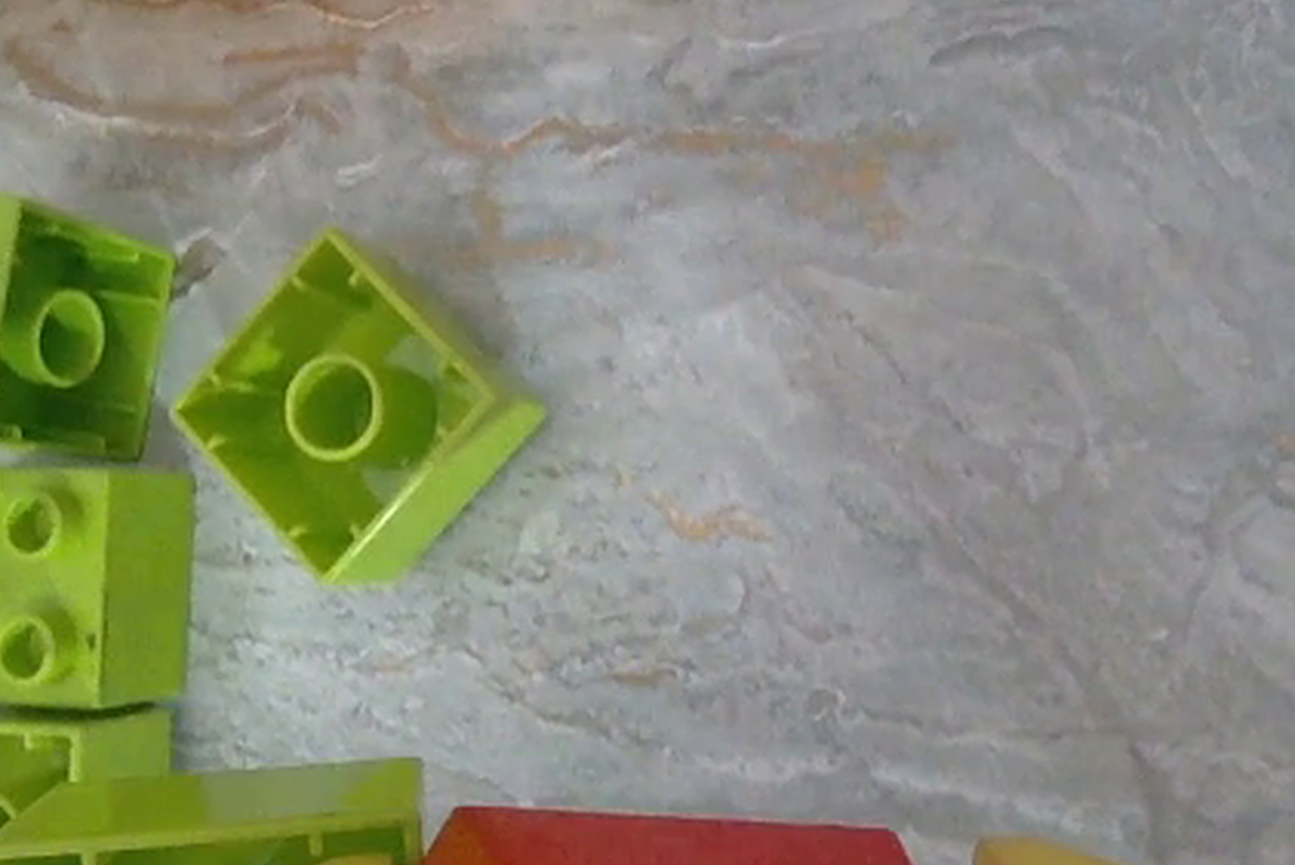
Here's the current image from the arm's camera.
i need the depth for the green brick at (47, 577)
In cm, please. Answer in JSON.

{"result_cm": 15.7}

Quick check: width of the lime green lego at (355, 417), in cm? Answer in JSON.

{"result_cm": 3.5}

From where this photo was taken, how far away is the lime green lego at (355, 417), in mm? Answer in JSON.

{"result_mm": 154}

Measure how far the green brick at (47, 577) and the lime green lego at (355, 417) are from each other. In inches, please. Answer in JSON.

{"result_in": 1.8}

